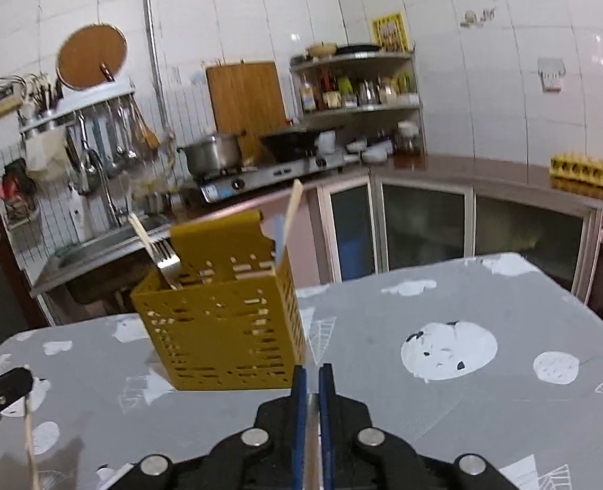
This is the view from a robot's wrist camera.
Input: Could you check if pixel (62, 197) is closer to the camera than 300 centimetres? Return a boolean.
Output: True
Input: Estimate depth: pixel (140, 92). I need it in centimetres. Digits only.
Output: 138.3
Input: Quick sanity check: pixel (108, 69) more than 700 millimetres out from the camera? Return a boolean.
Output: True
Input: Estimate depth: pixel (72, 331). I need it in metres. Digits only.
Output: 0.488
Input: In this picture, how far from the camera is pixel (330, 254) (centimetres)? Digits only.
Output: 153.3
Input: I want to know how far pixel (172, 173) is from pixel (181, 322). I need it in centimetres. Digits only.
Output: 144.9
